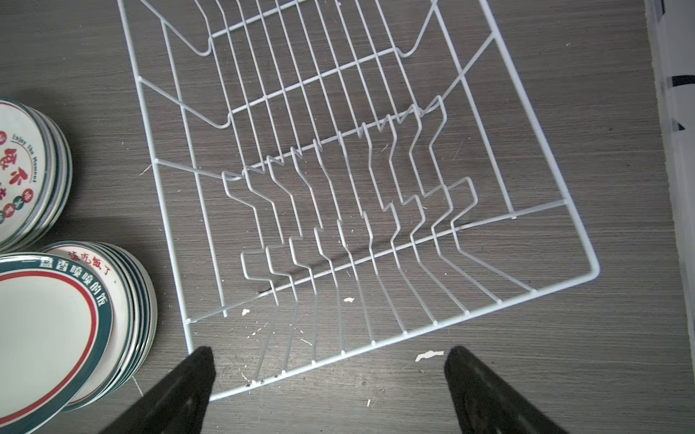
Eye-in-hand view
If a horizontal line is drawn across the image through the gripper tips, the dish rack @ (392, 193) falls above it.
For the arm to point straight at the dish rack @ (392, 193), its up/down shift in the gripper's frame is 0.024 m down.
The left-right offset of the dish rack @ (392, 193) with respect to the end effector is 0.071 m right.
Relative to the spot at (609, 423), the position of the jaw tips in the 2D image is higher.
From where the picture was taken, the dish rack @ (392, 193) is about 0.313 m away.
